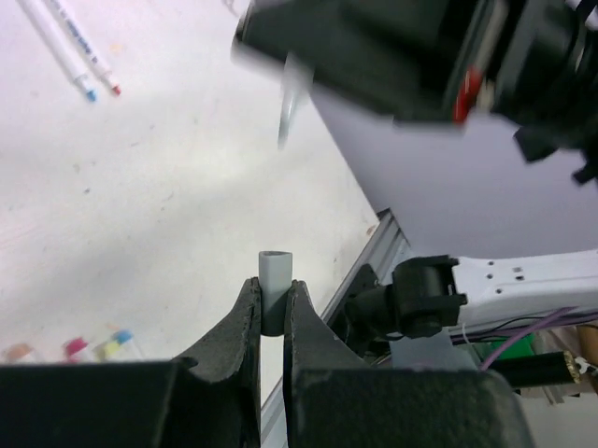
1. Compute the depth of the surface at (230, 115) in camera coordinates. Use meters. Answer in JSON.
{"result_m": 0.466}
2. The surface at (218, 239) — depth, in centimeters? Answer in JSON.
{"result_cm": 37.9}
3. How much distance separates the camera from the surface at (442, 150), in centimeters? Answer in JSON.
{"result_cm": 65.0}
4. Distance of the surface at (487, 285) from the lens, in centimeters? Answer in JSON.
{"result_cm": 39.8}
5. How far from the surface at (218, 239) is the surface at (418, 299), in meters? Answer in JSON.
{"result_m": 0.231}
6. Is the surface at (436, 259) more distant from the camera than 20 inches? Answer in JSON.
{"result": false}
